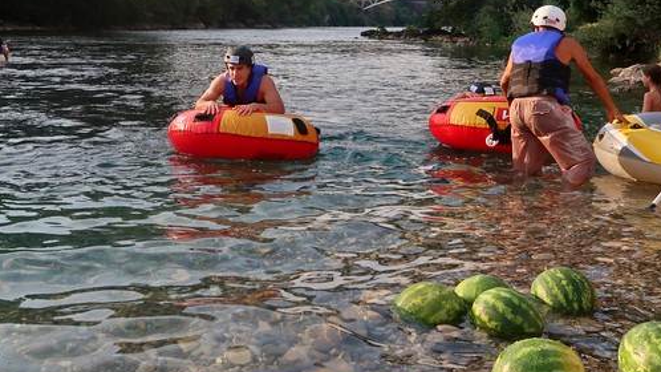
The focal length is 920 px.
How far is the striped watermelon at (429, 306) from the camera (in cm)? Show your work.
Edge pixels: (392, 305), (466, 305)
Real size ~ 35.4 cm
Size in pixels = 466 - 392 = 74 px
Distance = focal length * real size / size in pixels = 920 * 35.4 / 74 = 440.1 cm
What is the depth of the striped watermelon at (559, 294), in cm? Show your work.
Edge pixels: (530, 291), (594, 291)
Real size ~ 32.0 cm
Size in pixels = 594 - 530 = 64 px
Distance = focal length * real size / size in pixels = 920 * 32.0 / 64 = 460.0 cm
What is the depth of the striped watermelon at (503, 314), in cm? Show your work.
Edge pixels: (469, 314), (543, 314)
Real size ~ 33.6 cm
Size in pixels = 543 - 469 = 74 px
Distance = focal length * real size / size in pixels = 920 * 33.6 / 74 = 417.7 cm
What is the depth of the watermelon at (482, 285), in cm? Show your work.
Edge pixels: (457, 295), (497, 277)
Real size ~ 21.8 cm
Size in pixels = sqrt((497 - 457)**2 + (295 - 277)**2) = 44 px
Distance = focal length * real size / size in pixels = 920 * 21.8 / 44 = 455.8 cm
